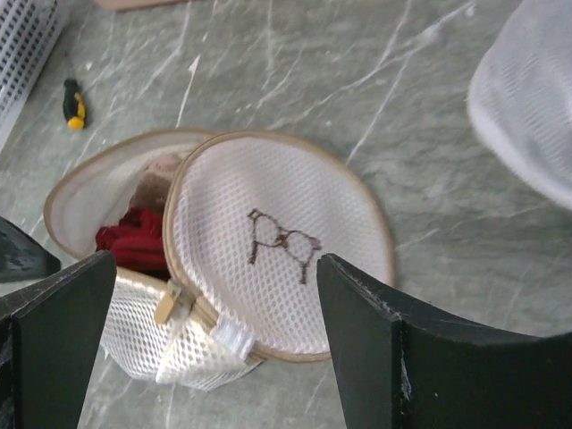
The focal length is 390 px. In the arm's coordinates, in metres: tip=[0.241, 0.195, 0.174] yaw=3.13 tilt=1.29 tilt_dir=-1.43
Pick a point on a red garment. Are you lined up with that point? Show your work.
Red garment: at (133, 241)
Going straight down, the gripper lands at: (301, 299)
Offset right in the picture ≈ -0.081 m
Offset up in the picture ≈ 0.032 m
Picture right, in the arm's axes = (cos(yaw), sin(yaw)) = (cos(3.13), sin(3.13)) = (-1.000, 0.012)
Picture up, in the arm's axes = (-sin(yaw), cos(yaw)) = (-0.012, -1.000)
Move = offset right × picture right + offset up × picture up = -0.081 × (-1.000, 0.012) + 0.032 × (-0.012, -1.000) = (0.081, -0.033) m
New position = tip + move = (0.241, 0.195) + (0.081, -0.033) = (0.322, 0.162) m
Length of the move = √(0.081² + (-0.033)²) = 0.087 m
Lined up (within 0.02 m)? 0.087 ≥ 0.02, so no
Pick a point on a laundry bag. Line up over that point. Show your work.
Laundry bag: at (270, 206)
Going straight down, the gripper lands at: (301, 299)
Offset right in the picture ≈ -0.017 m
Offset up in the picture ≈ 0.064 m
Picture right, in the arm's axes = (cos(yaw), sin(yaw)) = (cos(3.13), sin(3.13)) = (-1.000, 0.012)
Picture up, in the arm's axes = (-sin(yaw), cos(yaw)) = (-0.012, -1.000)
Move = offset right × picture right + offset up × picture up = -0.017 × (-1.000, 0.012) + 0.064 × (-0.012, -1.000) = (0.016, -0.064) m
New position = tip + move = (0.241, 0.195) + (0.016, -0.064) = (0.257, 0.131) m
Length of the move = √(0.016² + (-0.064)²) = 0.066 m
Lined up already (within 0.02 m)? 0.066 ≥ 0.02, so no
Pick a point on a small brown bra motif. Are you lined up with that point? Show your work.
Small brown bra motif: at (270, 236)
Going straight down, the gripper lands at: (301, 299)
Offset right in the picture ≈ -0.016 m
Offset up in the picture ≈ 0.042 m
Picture right, in the arm's axes = (cos(yaw), sin(yaw)) = (cos(3.13), sin(3.13)) = (-1.000, 0.012)
Picture up, in the arm's axes = (-sin(yaw), cos(yaw)) = (-0.012, -1.000)
Move = offset right × picture right + offset up × picture up = -0.016 × (-1.000, 0.012) + 0.042 × (-0.012, -1.000) = (0.015, -0.042) m
New position = tip + move = (0.241, 0.195) + (0.015, -0.042) = (0.256, 0.153) m
Length of the move = √(0.015² + (-0.042)²) = 0.045 m
Lined up (within 0.02 m)? 0.045 ≥ 0.02, so no
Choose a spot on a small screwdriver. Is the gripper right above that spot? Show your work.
Small screwdriver: at (75, 113)
Going straight down, the gripper lands at: (301, 299)
Offset right in the picture ≈ -0.274 m
Offset up in the picture ≈ 0.244 m
Picture right, in the arm's axes = (cos(yaw), sin(yaw)) = (cos(3.13), sin(3.13)) = (-1.000, 0.012)
Picture up, in the arm's axes = (-sin(yaw), cos(yaw)) = (-0.012, -1.000)
Move = offset right × picture right + offset up × picture up = -0.274 × (-1.000, 0.012) + 0.244 × (-0.012, -1.000) = (0.271, -0.247) m
New position = tip + move = (0.241, 0.195) + (0.271, -0.247) = (0.512, -0.052) m
Length of the move = √(0.271² + (-0.247)²) = 0.367 m
Lined up (within 0.02 m)? 0.367 ≥ 0.02, so no
